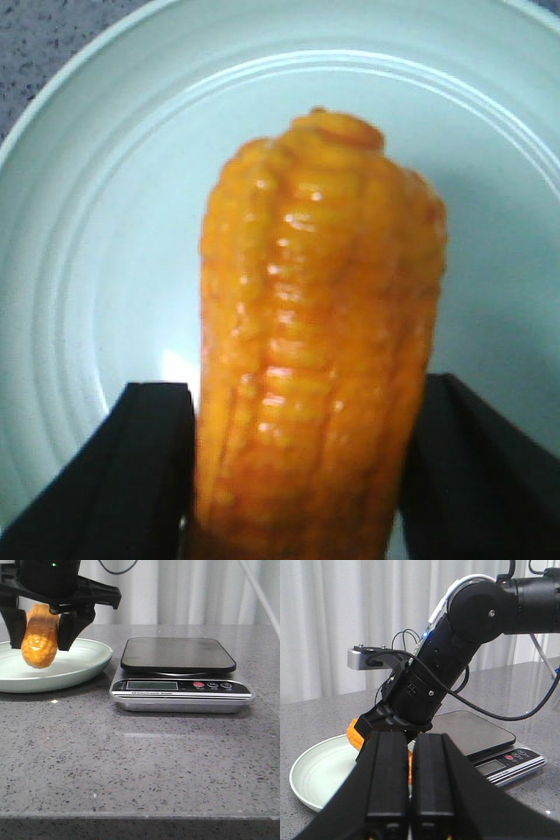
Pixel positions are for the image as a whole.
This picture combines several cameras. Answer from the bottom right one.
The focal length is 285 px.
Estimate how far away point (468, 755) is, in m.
0.422
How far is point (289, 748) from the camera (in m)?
0.507
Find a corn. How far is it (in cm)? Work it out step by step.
Pixel: (353, 734)
Opposite edges: (350, 722), (359, 751)
Span in pixels = √((359 - 350)² + (751 - 722)²) = 30 px
True span ≈ 4.1 cm
Distance = focal length · true span / span in pixels = 285 · 4.1 / 30 = 39.0 cm
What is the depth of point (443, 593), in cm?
89.4
